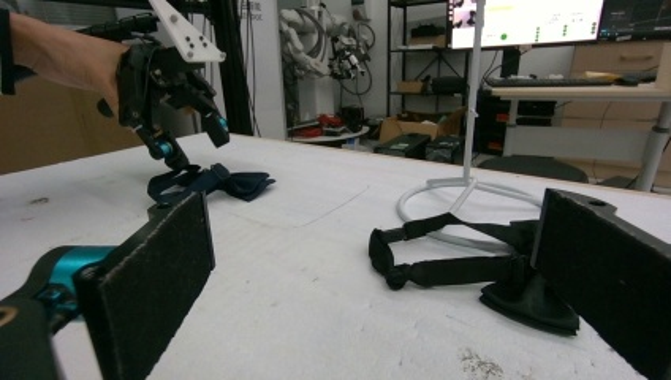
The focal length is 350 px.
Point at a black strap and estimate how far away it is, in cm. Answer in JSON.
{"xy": [171, 186], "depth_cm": 36.9}
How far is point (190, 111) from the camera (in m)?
0.41
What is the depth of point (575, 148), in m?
1.63
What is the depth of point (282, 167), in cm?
46.7
